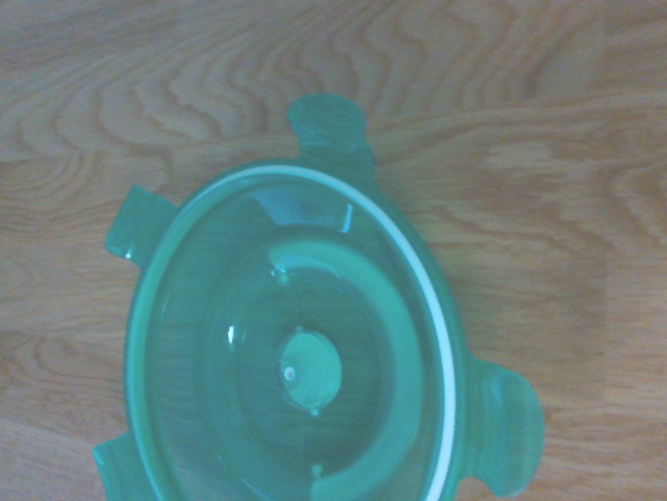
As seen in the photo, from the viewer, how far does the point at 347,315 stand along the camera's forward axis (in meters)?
0.252

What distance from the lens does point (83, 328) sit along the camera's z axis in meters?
0.347

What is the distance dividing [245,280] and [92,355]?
122 mm

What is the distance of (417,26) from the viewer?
9.88 inches

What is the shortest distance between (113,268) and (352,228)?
15.9 centimetres

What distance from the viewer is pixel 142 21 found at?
1.103ft

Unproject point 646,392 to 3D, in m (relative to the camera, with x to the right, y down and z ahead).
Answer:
(0.097, 0.046, 0.199)

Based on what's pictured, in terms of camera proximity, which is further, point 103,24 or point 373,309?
point 103,24

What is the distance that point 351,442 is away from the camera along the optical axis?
0.247m

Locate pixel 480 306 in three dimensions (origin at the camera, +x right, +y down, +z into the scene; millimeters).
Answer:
(53, 22, 229)

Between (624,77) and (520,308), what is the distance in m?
0.084

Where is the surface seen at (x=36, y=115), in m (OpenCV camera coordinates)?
(-0.178, -0.077, 0.381)

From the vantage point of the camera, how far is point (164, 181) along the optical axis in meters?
0.321

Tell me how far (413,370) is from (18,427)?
267 millimetres

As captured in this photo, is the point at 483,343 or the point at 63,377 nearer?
the point at 483,343

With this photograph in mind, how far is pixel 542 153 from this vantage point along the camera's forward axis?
0.726ft

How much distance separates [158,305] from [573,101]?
18.9 cm

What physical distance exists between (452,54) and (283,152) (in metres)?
0.085

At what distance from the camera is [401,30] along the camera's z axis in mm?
254

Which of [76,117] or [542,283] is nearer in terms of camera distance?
[542,283]

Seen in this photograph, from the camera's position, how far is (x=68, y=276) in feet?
1.172
